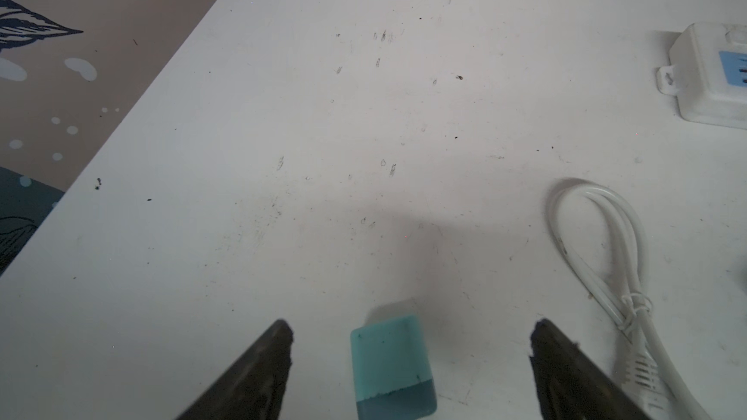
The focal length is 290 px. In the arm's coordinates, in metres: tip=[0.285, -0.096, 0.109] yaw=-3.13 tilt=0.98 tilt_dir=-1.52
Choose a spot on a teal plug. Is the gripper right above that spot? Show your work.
Teal plug: at (390, 372)
Going straight down, the gripper lands at: (414, 338)
Error right in the picture ≈ -0.012 m
Error up in the picture ≈ -0.015 m
Picture right, in the arm's axes = (cos(yaw), sin(yaw)) = (cos(-3.13), sin(-3.13)) = (-1.000, -0.012)
Picture up, in the arm's axes = (-sin(yaw), cos(yaw)) = (0.012, -1.000)
Move = error right · picture right + error up · picture up = -0.012 · (-1.000, -0.012) + (-0.015) · (0.012, -1.000) = (0.012, 0.015) m
New position = tip + move = (0.285, -0.096) + (0.012, 0.015) = (0.297, -0.081) m
Length of the move = √(0.012² + 0.015²) = 0.019 m
Lined up (within 0.02 m)? 0.019 < 0.02, so yes
